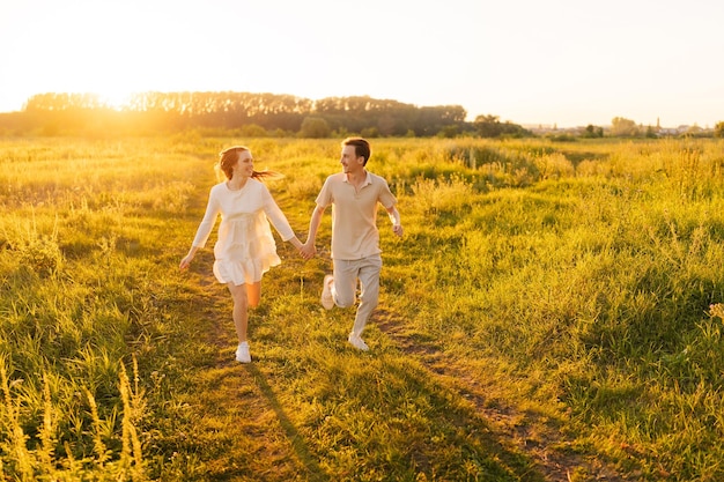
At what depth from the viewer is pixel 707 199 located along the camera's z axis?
8039mm

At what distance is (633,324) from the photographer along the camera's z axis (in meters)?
5.23

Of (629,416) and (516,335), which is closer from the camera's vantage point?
(629,416)

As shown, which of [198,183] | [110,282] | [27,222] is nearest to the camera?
[110,282]

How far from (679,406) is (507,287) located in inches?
103

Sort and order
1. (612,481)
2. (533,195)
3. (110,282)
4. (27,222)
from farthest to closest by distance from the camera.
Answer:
(533,195), (27,222), (110,282), (612,481)

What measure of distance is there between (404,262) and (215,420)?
15.7 feet

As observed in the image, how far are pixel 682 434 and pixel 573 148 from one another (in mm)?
25278

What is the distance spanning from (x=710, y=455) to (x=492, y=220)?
6.41 metres

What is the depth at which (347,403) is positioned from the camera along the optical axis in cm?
428

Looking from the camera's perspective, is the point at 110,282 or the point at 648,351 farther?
the point at 110,282

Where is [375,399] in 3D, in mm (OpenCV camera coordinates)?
(118, 1404, 4348)

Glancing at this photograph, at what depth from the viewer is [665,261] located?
600 centimetres

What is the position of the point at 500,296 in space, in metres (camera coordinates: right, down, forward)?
(1.78, 0.71, 6.32)

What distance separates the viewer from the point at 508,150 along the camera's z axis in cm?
1905

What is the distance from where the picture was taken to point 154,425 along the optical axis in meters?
4.04

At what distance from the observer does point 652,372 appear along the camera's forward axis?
14.9ft

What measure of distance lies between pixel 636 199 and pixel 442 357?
572 cm

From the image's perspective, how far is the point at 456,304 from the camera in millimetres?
6402

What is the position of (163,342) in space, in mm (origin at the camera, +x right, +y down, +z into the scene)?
(-2194, 1126, 5426)

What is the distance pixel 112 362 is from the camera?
473 centimetres

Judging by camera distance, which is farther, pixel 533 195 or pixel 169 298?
pixel 533 195

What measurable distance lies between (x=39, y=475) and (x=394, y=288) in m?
4.95
